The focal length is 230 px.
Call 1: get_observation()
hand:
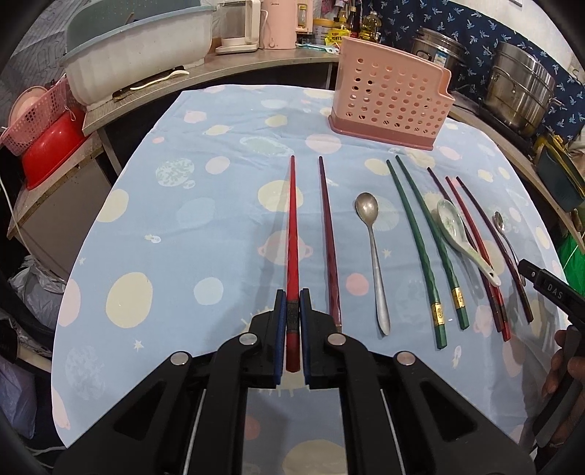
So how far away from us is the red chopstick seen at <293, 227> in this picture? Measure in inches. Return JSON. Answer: {"answer_in": 7.1}
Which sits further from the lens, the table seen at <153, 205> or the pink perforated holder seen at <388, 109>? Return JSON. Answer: {"answer": "pink perforated holder"}
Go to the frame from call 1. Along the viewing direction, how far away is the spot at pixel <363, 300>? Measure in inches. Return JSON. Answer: {"answer_in": 6.5}
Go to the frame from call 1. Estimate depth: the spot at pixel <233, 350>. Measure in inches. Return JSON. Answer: {"answer_in": 2.8}
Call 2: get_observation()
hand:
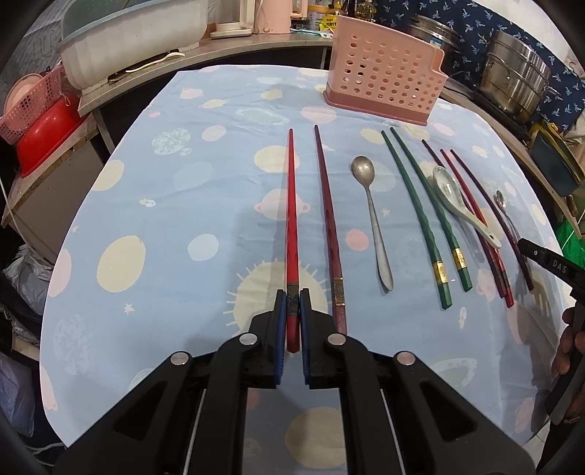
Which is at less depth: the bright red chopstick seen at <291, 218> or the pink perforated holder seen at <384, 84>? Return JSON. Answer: {"answer": "bright red chopstick"}
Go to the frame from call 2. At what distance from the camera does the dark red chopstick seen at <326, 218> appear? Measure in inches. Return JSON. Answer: {"answer_in": 7.1}
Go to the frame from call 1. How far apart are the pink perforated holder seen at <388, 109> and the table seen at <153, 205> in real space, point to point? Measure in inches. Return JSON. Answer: {"answer_in": 12.8}
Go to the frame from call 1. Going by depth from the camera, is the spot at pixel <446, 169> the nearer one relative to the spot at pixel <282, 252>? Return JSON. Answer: {"answer": false}
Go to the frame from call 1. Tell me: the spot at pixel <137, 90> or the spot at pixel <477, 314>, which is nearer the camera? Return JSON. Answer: {"answer": "spot at pixel <477, 314>"}
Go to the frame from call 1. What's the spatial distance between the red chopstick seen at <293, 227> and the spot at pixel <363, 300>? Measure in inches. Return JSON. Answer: {"answer_in": 3.2}
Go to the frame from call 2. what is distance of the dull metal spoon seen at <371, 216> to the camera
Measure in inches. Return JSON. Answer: {"answer_in": 7.3}
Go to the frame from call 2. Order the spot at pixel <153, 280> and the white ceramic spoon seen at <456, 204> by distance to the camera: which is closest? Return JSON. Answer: {"answer": "spot at pixel <153, 280>"}
